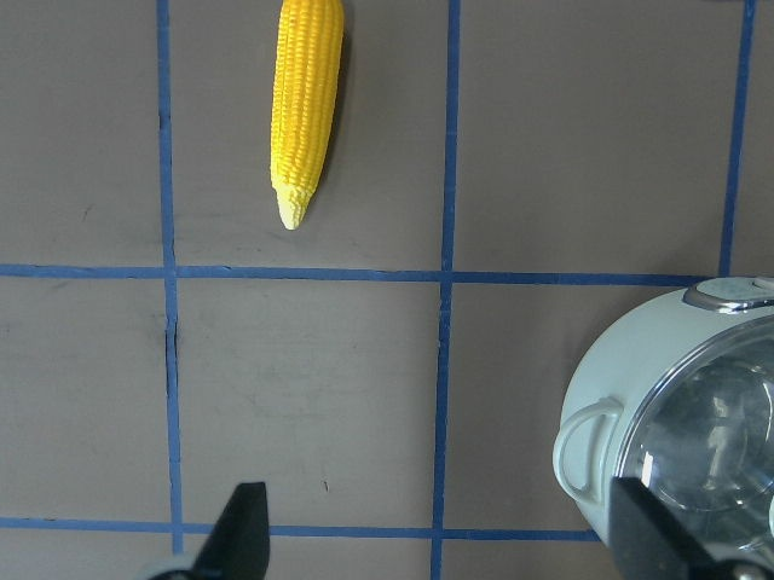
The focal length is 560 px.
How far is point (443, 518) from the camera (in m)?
0.51
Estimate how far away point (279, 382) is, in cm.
49.3
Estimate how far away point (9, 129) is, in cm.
46.7
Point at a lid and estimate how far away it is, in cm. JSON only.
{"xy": [699, 438], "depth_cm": 44.9}
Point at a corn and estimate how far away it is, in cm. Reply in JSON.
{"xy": [310, 35], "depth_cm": 41.9}
